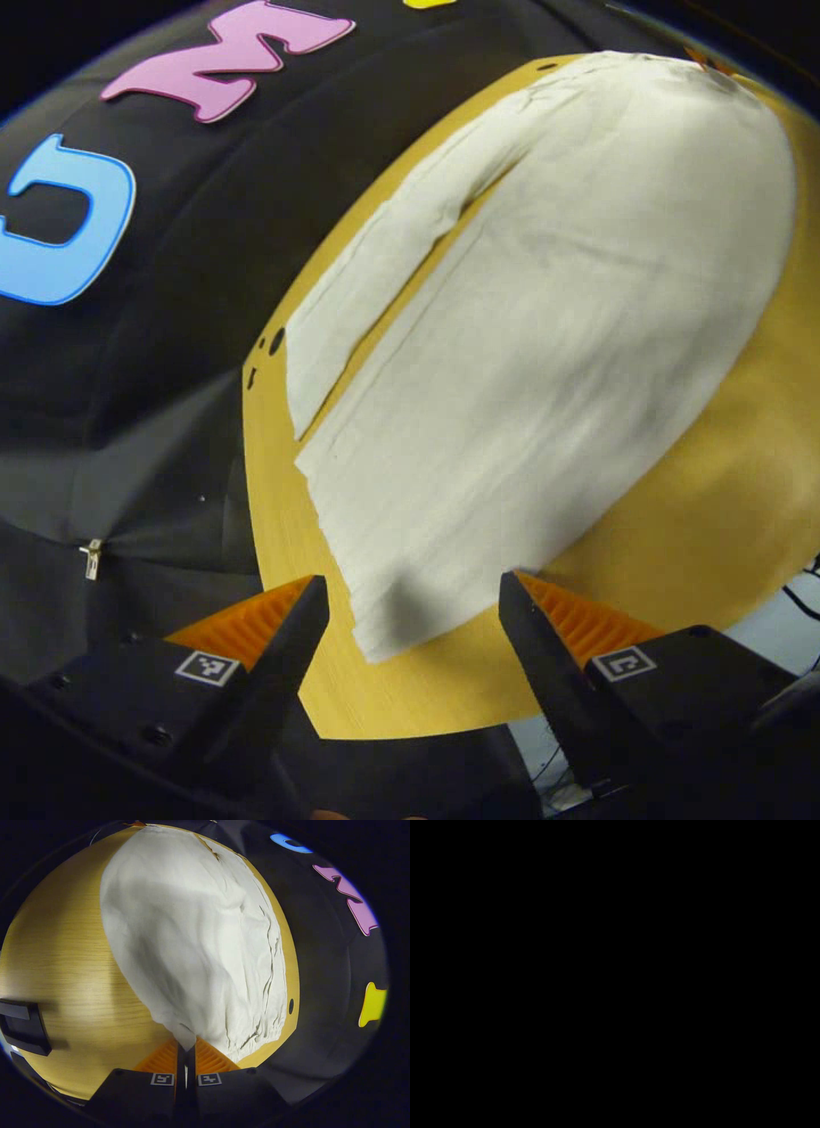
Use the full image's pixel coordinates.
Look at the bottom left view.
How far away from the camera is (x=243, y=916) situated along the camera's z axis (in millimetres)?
240

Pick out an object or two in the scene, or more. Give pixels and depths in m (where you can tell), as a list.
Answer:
- table (54, 961)
- trousers (191, 935): 0.156 m
- dark rectangular block (20, 1025)

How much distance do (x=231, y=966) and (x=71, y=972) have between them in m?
0.20

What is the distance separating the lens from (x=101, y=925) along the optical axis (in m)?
0.10

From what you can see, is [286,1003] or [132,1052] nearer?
[132,1052]

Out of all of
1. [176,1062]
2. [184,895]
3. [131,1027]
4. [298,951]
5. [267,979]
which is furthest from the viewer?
[298,951]

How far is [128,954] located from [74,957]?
0.06 meters

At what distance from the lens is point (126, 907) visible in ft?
0.38

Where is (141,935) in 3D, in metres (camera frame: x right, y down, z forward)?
(-0.063, -0.045, 0.123)

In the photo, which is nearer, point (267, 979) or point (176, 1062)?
point (176, 1062)

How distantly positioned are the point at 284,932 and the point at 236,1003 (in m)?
0.44

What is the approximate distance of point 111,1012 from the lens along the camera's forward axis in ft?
0.34

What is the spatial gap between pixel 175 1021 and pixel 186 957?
79mm

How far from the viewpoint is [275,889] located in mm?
525

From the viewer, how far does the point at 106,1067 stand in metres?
0.08

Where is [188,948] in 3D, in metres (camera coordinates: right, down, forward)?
(-0.018, -0.033, 0.151)

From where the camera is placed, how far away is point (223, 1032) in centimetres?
16.9

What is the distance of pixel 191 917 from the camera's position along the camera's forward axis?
0.16 meters
